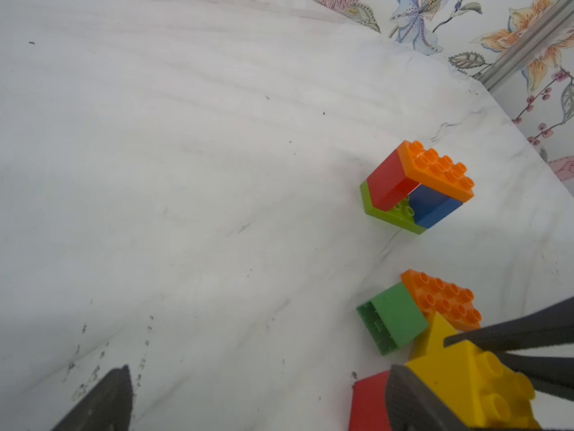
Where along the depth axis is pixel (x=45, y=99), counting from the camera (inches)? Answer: 7.4
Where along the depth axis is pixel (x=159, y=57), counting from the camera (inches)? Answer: 10.4
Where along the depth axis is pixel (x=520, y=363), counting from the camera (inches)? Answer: 5.8
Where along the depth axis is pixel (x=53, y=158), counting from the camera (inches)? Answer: 6.8
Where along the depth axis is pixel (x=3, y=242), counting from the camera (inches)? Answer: 5.6
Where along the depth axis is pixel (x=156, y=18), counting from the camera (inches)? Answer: 11.5
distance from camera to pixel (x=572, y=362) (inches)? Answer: 6.0
